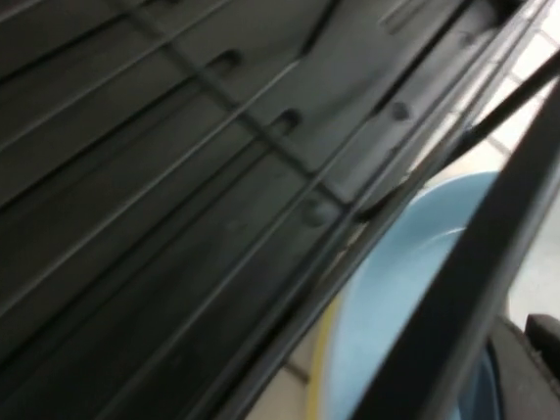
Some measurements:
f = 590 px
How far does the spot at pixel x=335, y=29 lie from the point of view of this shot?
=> 9.8 inches
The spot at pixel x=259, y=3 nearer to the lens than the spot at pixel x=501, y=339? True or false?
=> false
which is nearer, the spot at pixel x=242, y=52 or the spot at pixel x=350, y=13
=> the spot at pixel x=242, y=52
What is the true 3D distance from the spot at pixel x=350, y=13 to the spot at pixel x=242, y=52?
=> 2.5 inches
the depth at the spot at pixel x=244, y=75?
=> 8.6 inches
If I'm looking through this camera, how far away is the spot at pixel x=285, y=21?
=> 9.5 inches
